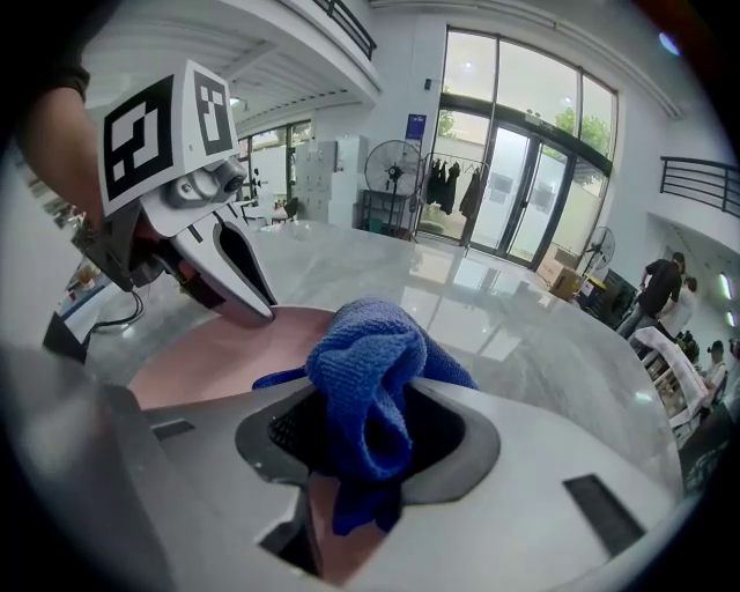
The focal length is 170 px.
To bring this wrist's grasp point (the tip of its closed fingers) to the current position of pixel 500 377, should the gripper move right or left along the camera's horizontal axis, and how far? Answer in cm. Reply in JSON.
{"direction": "right", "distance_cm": 15.8}

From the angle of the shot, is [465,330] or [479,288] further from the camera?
[479,288]

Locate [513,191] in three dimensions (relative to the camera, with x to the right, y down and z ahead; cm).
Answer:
(250.7, -174.6, 227.6)

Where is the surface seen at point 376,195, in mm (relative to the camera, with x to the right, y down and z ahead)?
(106, -1654, 2802)

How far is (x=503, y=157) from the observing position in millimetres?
2068

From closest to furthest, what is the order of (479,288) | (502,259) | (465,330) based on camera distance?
(465,330) < (479,288) < (502,259)

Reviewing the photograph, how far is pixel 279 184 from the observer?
3.749 m

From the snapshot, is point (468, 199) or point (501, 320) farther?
point (468, 199)

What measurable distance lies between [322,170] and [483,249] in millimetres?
3364

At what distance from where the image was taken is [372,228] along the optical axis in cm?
284.8

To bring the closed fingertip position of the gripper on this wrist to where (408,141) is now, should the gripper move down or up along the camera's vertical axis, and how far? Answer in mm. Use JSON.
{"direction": "up", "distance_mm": 2519}

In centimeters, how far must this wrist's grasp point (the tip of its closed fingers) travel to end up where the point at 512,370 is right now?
20.0

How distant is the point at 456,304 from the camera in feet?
0.895

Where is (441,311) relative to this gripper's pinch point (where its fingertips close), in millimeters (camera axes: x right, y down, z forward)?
(115, -22, 148)

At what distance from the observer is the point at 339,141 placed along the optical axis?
2394 mm

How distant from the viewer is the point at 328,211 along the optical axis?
3.012 meters

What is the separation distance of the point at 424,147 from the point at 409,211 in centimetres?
113.3

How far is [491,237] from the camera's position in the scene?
2.840 meters

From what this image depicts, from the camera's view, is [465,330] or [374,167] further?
[374,167]

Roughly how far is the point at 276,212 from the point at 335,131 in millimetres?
1912

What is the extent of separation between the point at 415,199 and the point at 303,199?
7.070 feet

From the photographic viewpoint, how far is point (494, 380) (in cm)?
15.9

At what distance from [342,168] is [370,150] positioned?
605mm

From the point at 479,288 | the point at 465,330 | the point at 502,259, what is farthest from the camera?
the point at 502,259

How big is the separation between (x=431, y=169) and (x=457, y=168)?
1.325 ft

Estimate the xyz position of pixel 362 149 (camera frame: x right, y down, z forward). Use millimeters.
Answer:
(-130, -2391, 2466)

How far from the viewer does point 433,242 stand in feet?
10.069
